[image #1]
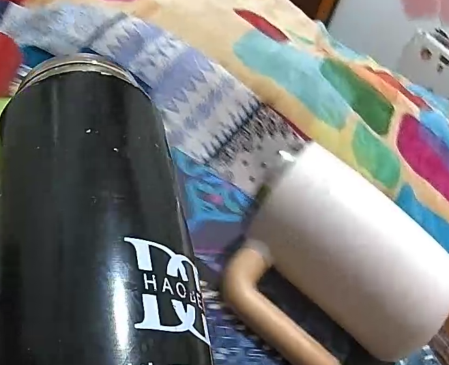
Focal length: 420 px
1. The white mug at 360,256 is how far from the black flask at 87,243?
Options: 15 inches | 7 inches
7 inches
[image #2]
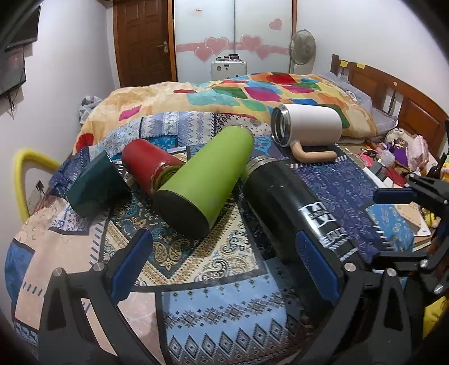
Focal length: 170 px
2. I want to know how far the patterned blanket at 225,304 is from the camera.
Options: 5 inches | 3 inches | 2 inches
5 inches
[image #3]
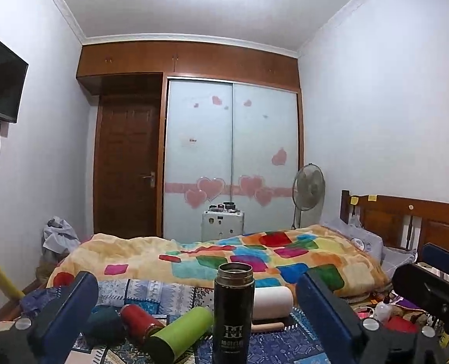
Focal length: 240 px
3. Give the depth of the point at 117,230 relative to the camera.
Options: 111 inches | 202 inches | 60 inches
111 inches
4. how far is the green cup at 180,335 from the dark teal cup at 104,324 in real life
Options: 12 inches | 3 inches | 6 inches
6 inches
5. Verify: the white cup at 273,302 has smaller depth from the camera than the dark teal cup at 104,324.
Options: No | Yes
No
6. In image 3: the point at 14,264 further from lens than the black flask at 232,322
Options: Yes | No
Yes
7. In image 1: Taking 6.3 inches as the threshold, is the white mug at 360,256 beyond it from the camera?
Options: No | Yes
Yes
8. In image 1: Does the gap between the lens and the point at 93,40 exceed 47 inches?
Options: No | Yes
No
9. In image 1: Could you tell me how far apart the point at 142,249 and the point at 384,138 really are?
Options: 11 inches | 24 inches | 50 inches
24 inches
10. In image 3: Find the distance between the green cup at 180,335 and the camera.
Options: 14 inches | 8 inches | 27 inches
14 inches
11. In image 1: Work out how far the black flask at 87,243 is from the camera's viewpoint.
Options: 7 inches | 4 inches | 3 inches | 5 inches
4 inches
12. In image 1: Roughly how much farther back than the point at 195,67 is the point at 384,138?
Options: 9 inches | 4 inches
4 inches
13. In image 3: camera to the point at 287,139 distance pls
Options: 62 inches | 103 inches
103 inches
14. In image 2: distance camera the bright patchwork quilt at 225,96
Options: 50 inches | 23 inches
23 inches
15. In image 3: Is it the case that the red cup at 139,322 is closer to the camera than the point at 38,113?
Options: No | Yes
Yes
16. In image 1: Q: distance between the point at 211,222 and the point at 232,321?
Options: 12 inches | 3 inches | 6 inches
3 inches
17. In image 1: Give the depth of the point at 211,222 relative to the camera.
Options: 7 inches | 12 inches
12 inches
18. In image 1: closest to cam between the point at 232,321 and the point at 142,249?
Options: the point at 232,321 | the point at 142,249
the point at 142,249
